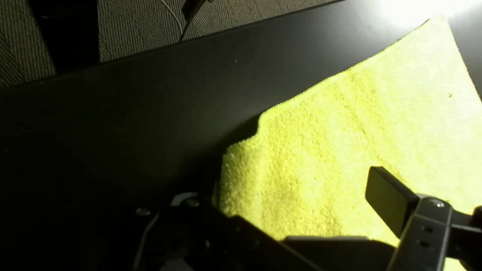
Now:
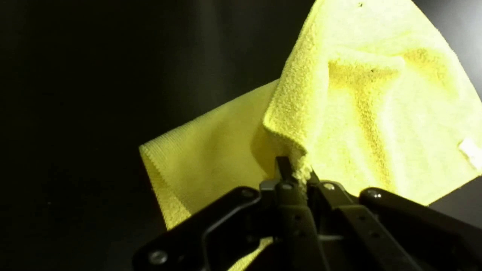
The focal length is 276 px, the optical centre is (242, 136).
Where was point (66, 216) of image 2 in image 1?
out of view
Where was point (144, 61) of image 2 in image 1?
out of view
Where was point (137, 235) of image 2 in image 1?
out of view
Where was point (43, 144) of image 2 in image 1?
out of view
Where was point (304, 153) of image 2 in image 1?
moved
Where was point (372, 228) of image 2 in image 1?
on the gripper
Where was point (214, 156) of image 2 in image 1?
out of view
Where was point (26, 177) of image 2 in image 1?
out of view
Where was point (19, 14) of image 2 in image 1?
out of view
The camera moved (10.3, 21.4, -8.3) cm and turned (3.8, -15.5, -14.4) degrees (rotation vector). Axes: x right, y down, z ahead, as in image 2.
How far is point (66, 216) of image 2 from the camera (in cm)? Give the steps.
In image 1: out of view, so can't triangulate
Estimated depth ≈ 20.4 cm
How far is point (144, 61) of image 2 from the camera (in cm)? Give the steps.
In image 1: out of view, so can't triangulate
Estimated depth ≈ 23.1 cm
